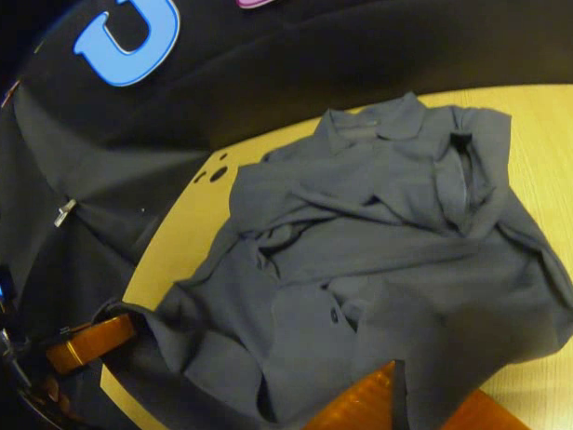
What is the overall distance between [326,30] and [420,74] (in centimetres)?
19.9

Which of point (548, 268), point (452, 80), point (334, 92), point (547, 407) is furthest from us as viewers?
point (334, 92)

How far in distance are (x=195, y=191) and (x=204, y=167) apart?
140 millimetres

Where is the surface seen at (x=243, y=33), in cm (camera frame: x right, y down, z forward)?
(-11.6, -35.3, 43.7)

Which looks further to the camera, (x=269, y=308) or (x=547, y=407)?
(x=269, y=308)

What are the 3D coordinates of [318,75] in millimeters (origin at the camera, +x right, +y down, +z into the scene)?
(36, -298, 517)

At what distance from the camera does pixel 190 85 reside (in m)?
0.58

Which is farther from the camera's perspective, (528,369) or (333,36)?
(333,36)

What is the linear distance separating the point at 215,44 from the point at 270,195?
368mm

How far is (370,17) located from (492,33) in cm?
19.7

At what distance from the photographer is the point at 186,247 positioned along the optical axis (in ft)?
1.83

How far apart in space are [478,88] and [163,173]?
0.88m

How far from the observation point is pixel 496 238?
0.733 ft

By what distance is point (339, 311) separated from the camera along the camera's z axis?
25.6 cm

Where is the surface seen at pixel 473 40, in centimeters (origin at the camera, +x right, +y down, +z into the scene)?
(25.8, -33.7, 33.9)

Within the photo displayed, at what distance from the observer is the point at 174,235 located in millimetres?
631

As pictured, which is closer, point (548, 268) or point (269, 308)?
point (548, 268)

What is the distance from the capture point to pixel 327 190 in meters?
0.36

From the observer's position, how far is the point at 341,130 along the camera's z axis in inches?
21.09

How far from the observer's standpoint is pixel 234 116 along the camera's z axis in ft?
2.25

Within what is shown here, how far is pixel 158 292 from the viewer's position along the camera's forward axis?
20.13 inches

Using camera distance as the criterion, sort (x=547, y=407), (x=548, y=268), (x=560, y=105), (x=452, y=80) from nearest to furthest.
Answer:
(x=547, y=407), (x=548, y=268), (x=560, y=105), (x=452, y=80)

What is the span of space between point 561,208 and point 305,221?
296 millimetres
